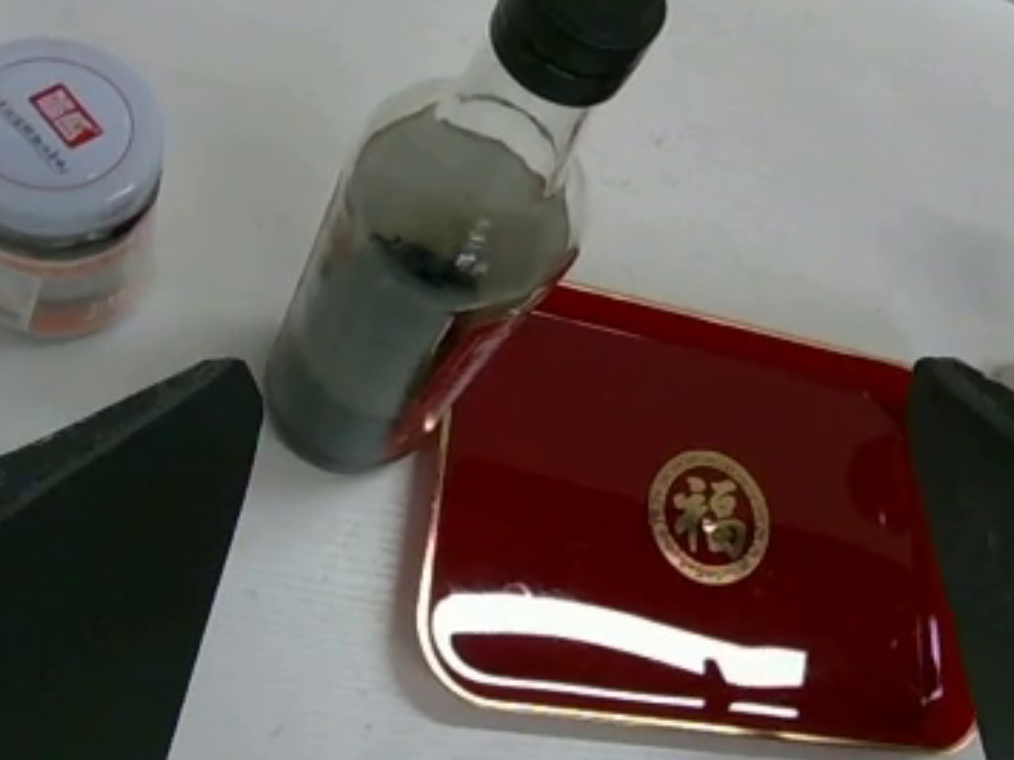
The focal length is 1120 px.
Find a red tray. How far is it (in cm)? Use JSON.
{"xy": [681, 532], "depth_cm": 45.1}
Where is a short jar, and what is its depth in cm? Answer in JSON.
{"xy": [47, 124], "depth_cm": 32.1}
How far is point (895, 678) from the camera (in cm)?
46.1
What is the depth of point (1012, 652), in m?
0.112
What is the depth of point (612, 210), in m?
0.510
